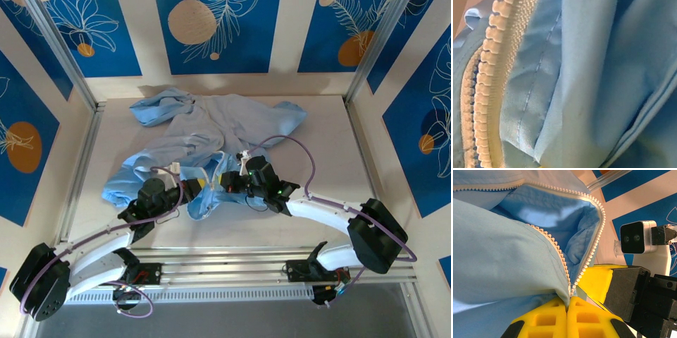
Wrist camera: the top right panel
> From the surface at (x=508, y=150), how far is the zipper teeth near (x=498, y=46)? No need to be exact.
40mm.
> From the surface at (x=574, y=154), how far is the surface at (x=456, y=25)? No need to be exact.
642mm.
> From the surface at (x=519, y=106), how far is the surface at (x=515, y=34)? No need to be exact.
25mm.
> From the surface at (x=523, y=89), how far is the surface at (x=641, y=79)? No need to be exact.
45mm.
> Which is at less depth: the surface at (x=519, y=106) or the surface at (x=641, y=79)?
The surface at (x=641, y=79).
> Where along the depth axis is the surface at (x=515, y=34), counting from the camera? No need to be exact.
103mm.
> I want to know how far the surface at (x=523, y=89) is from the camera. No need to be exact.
105mm.
